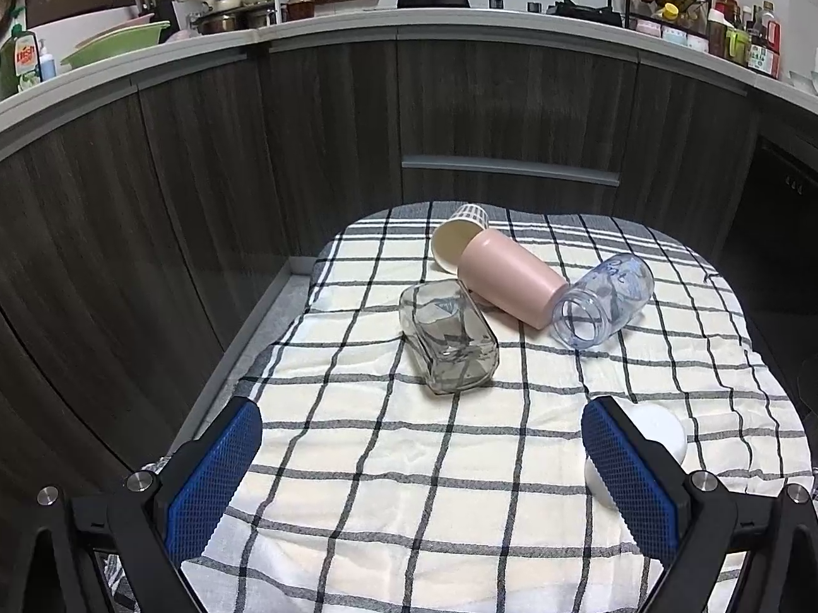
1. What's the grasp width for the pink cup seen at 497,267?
Something like 6.7 cm.
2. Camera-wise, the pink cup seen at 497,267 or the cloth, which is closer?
That would be the cloth.
